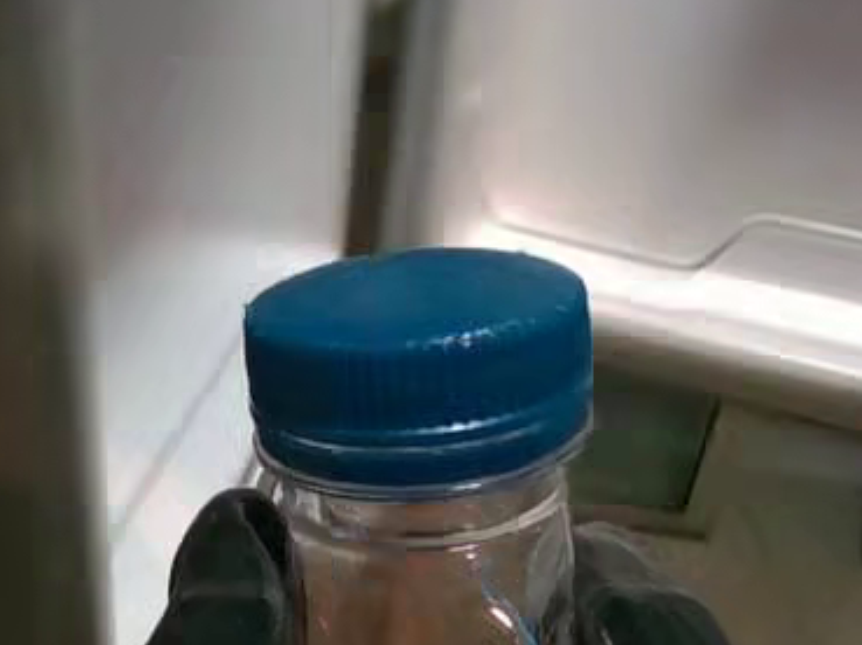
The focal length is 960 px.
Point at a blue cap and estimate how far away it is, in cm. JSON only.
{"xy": [419, 363], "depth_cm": 7.2}
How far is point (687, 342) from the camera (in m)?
0.419
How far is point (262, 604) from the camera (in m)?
0.078
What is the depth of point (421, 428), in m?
0.074
